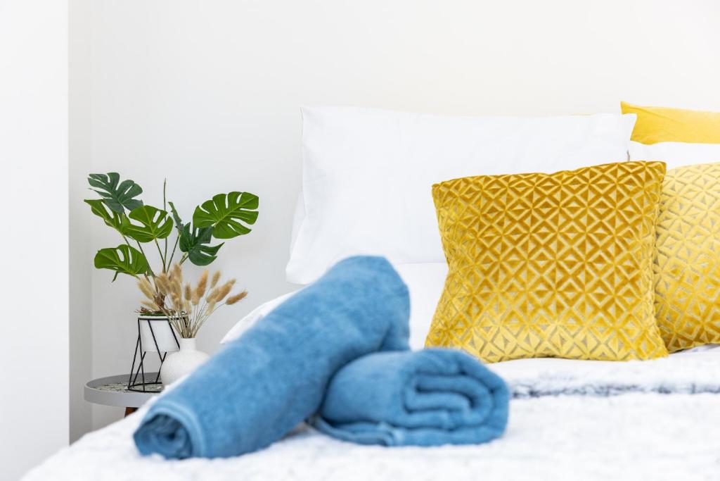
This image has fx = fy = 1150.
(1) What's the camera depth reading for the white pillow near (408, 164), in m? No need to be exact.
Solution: 2.6
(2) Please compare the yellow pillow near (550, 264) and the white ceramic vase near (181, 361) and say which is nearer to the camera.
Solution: yellow pillow
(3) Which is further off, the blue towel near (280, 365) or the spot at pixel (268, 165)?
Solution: spot at pixel (268, 165)
